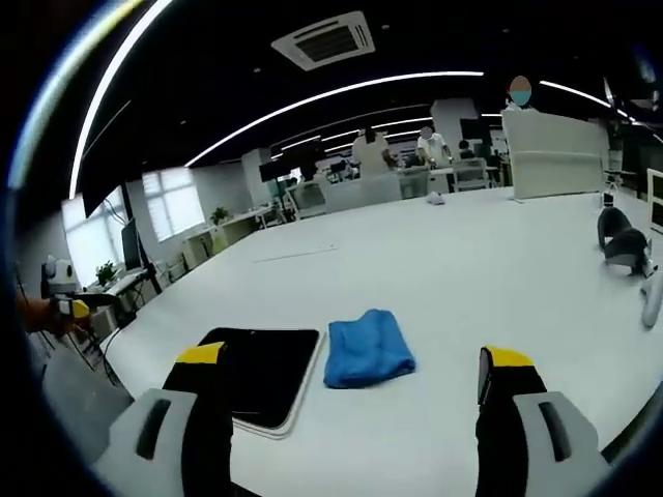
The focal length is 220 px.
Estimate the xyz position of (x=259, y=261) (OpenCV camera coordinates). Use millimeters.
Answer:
(-289, 34, 692)

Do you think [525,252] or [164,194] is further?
[164,194]

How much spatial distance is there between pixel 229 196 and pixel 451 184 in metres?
5.700

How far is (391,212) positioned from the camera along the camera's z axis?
89.7 centimetres

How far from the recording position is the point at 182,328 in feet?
1.197

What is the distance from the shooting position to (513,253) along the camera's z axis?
353 millimetres

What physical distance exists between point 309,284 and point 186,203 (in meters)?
5.690

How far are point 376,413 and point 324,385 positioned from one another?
0.069 metres

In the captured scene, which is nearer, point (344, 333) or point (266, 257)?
point (344, 333)

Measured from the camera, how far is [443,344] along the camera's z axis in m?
0.221

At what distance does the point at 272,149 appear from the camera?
5733mm

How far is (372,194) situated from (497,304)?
1.074 m

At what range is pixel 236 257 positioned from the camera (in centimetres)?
82.5

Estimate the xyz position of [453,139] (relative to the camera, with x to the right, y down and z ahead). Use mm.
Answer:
(2591, -2704, 4289)

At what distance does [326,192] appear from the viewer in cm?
129.6

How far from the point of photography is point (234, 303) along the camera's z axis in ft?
1.430

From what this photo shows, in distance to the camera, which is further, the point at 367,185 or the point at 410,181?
the point at 410,181

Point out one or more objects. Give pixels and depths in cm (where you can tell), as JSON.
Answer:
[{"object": "white table", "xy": [497, 280], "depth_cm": 29.7}, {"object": "blue cleaning cloth", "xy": [368, 348], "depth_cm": 22.3}, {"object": "mirror", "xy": [264, 375]}]
